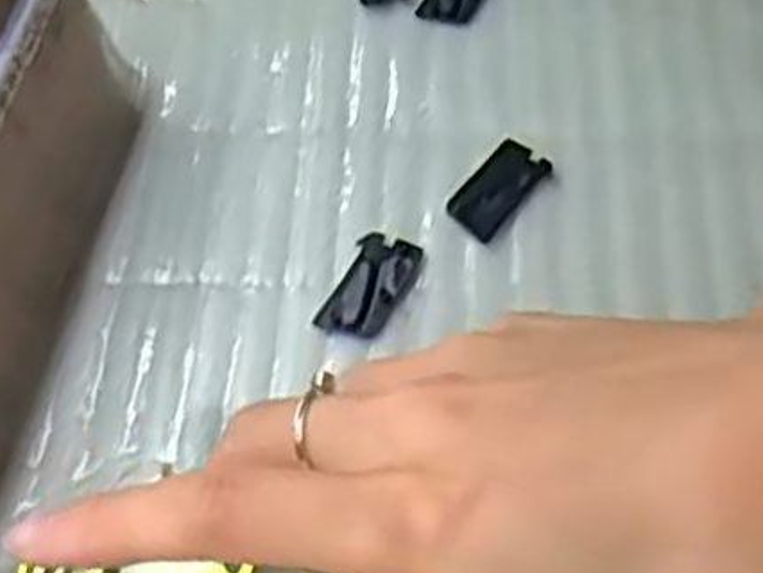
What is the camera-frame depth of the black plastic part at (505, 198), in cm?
32.0
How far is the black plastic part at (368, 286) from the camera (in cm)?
30.5
